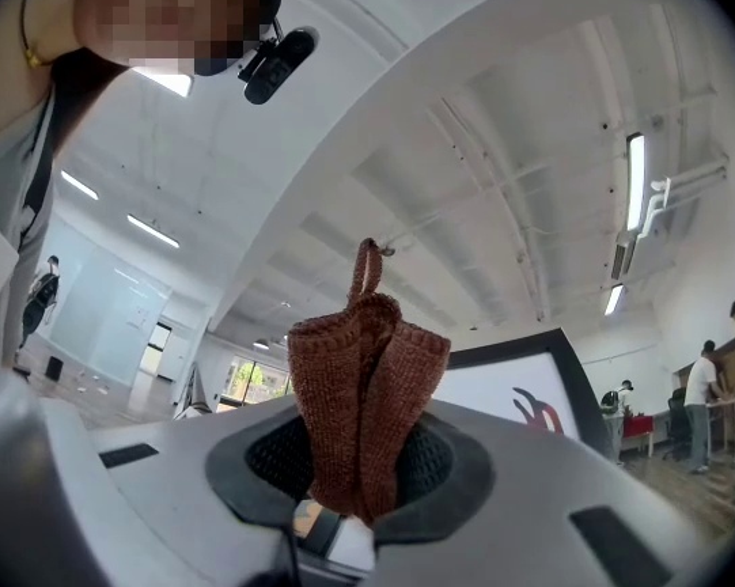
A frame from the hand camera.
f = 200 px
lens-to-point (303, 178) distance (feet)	3.5
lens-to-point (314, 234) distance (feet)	12.1
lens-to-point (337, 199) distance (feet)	9.6
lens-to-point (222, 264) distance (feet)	15.4
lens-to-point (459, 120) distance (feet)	5.1
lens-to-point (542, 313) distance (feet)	14.4
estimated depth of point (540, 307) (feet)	13.8
